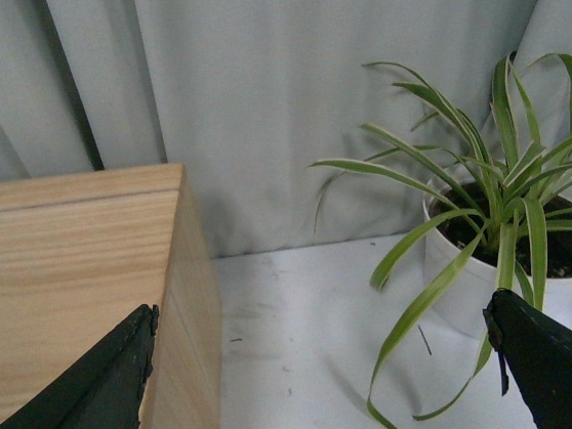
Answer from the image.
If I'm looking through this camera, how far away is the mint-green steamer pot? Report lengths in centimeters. Mint-green steamer pot not found
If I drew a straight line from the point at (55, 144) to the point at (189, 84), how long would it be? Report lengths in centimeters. 14.0 centimeters
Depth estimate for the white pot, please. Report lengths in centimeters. 38.9 centimeters
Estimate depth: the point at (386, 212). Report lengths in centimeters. 53.4 centimeters
